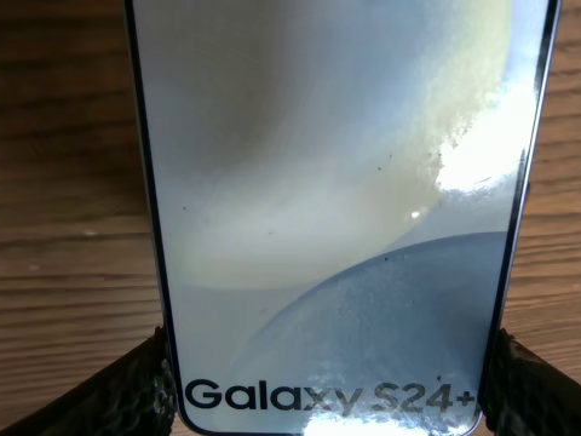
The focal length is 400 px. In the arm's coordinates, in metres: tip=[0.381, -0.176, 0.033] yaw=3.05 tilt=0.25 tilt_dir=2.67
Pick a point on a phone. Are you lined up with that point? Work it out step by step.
Phone: pixel (338, 114)
Going straight down, the gripper lands at: (333, 358)
Offset right in the picture ≈ 0.002 m
Offset up in the picture ≈ 0.058 m
Picture right, in the arm's axes = (cos(yaw), sin(yaw)) = (cos(3.05), sin(3.05)) = (-0.996, 0.091)
Picture up, in the arm's axes = (-sin(yaw), cos(yaw)) = (-0.091, -0.996)
Move = offset right · picture right + offset up · picture up = 0.002 · (-0.996, 0.091) + 0.058 · (-0.091, -0.996) = (-0.007, -0.058) m
Target = tip + move = (0.381, -0.176) + (-0.007, -0.058) = (0.374, -0.234) m
Distance to move = √((-0.007)² + (-0.058)²) = 0.058 m
Lined up (within 0.02 m)? 0.058 ≥ 0.02, so no
